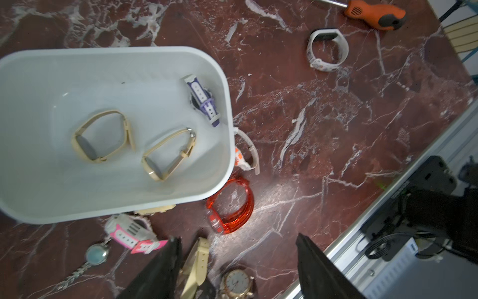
### If the storage box at [103, 50] must end up exactly halfway across the photo, which way does it travel, left or right?
[A] left
[B] right
[B] right

### Suppose you stand behind the camera facing the same way. Which shoulder, left or right, is the storage box at [103, 50] closer to?
[A] left
[B] right
[A] left

